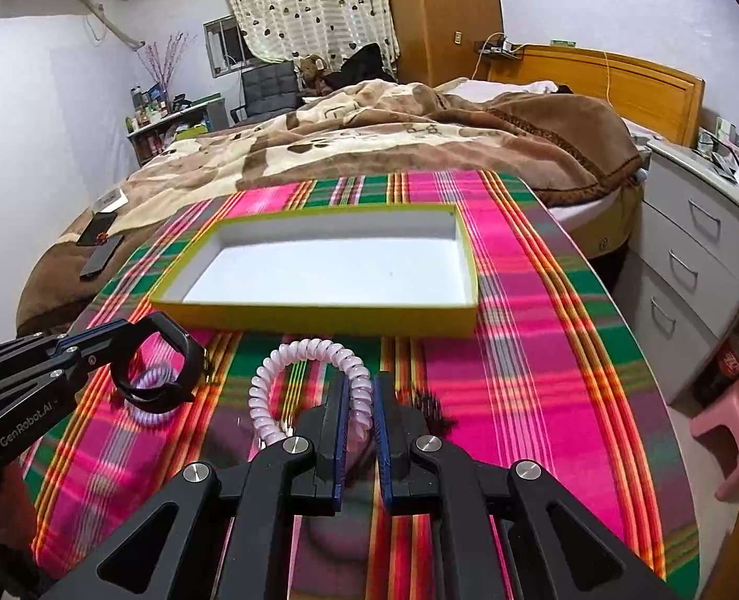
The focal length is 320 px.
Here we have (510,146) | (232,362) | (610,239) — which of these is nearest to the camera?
(232,362)

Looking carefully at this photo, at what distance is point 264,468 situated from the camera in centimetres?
6.3

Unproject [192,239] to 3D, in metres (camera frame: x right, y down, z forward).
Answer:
(-0.251, -0.088, 0.406)

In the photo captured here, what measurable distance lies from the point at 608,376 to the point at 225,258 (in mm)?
390

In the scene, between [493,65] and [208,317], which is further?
[493,65]

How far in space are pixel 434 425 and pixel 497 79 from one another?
2.168 m

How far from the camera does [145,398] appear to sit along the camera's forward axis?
0.129m

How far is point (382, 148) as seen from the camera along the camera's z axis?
2.537 feet

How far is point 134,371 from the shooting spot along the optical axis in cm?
21.7

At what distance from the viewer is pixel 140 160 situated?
1.924 m

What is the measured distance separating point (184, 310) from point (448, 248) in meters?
0.253

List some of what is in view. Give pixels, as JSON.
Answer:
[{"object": "pale pink-white spiral coil bracelet", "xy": [308, 353]}, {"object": "pink plastic stool", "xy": [737, 436]}]

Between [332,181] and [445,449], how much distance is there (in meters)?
0.474

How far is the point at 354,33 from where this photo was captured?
197.3cm

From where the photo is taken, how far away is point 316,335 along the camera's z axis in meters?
0.243

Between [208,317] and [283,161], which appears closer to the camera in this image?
[208,317]

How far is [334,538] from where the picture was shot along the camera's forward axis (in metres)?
0.131

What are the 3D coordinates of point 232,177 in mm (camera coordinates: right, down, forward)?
(-364, -330, 765)
